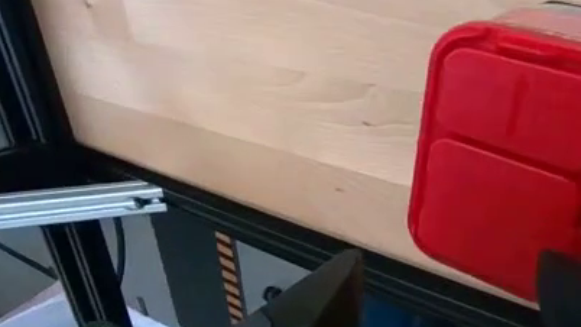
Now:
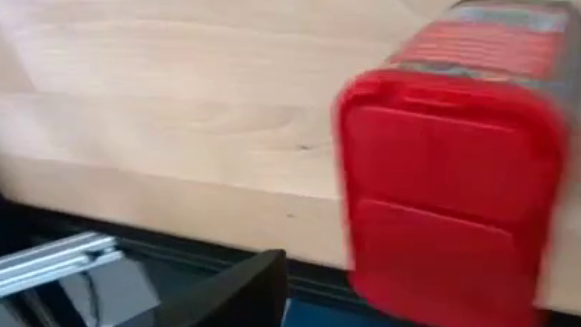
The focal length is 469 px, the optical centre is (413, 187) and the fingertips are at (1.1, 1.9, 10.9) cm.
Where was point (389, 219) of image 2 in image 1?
[460, 158]
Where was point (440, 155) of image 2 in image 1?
[523, 100]
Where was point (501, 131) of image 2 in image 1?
out of view
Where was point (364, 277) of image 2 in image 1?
[421, 217]
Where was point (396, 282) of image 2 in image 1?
[450, 223]
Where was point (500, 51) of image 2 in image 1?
out of view
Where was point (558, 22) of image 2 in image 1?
out of view
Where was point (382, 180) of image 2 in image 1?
[462, 119]
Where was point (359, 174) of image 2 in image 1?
[441, 113]
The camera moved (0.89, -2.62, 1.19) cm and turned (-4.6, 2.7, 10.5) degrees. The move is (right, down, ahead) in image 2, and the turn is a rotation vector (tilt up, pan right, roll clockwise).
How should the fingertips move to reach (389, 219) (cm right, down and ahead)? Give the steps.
Match in image 1: (460, 158)
Lens distortion: small
Corrected for the turn = (460, 158) rotated by (4.6, -2.7, -10.5) degrees = (429, 114)
Disparity in y = 114 - 219 = -105 px
Pixels from centre = 114 - 187 = -73 px
Depth = (focal length * move down - pixels from centre * move ahead) / disparity = (469 * (-2.62) - (-73) * 1.19) / (-105) = (-1228.78 - (-86.87)) / (-105) = -1141.91 / (-105) = 10.9 cm
Right of the camera = (x - centre x) * depth / focal length = (389 - 413) * 10.9 / 469 = -0.6 cm
Down from the camera = (y - centre y) * depth / focal length = (219 - 187) * 10.9 / 469 = 0.7 cm
From the fingertips = (right, down, depth) - fingertips = (-0.6, 0.7, 10.9) - (1.1, 1.9, 10.9) = (-1.7, -1.2, 0.0) cm
Would closing now pinch that exact spot? maybe
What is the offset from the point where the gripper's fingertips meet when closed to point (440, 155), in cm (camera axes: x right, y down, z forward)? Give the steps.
Match in image 1: (523, 100)
Lens distortion: small
Corrected for the turn = (523, 100) rotated by (4.6, -2.7, -10.5) degrees = (481, 45)
Disparity in y = 45 - 155 = -110 px
Pixels from centre = 45 - 187 = -142 px
Depth = (focal length * move down - pixels from centre * move ahead) / disparity = (469 * (-2.62) - (-142) * 1.19) / (-110) = (-1228.78 - (-168.98)) / (-110) = -1059.8 / (-110) = 9.6 cm
Right of the camera = (x - centre x) * depth / focal length = (440 - 413) * 9.6 / 469 = 0.6 cm
Down from the camera = (y - centre y) * depth / focal length = (155 - 187) * 9.6 / 469 = -0.7 cm
From the fingertips = (right, down, depth) - fingertips = (0.6, -0.7, 9.6) - (1.1, 1.9, 10.9) = (-0.5, -2.6, -1.3) cm
Would closing now pinch that exact spot? no
